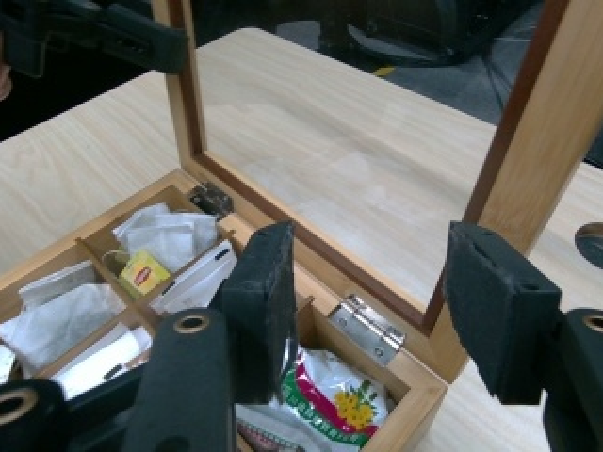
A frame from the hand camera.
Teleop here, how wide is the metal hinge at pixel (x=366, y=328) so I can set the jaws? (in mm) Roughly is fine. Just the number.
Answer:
18
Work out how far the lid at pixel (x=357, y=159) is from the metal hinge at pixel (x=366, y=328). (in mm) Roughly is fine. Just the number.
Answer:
84
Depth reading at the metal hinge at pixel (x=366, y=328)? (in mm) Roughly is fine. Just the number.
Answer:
206
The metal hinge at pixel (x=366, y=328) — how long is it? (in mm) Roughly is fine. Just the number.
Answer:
38
